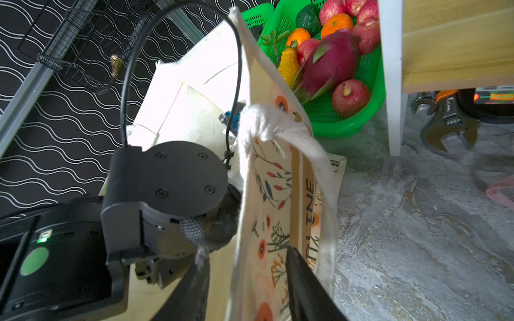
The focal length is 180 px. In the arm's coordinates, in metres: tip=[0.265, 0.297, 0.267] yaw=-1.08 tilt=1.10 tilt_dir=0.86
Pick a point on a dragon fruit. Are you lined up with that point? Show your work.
Dragon fruit: pixel (329, 67)
Spot straight below the gripper: (343, 261)
Offset right in the image ≈ 0.064 m (measured parallel to the ground, though from here the point appears left of the landing spot)
Offset up in the image ≈ 0.283 m
Image right, in the arm's axes = (cos(yaw), sin(yaw)) = (cos(-1.08), sin(-1.08)) = (0.471, -0.882)
Image up, in the arm's axes = (-sin(yaw), cos(yaw)) = (0.882, 0.471)
Move = offset right * image right + offset up * image up = 0.064 * (0.471, -0.882) + 0.283 * (0.882, 0.471) = (0.280, 0.077) m
New position = tip + move = (0.265, 0.297) + (0.280, 0.077) = (0.545, 0.374) m
Length of the move = sqrt(0.280^2 + 0.077^2) = 0.290 m
Lined up (within 0.02 m)? 0.290 >= 0.02, so no
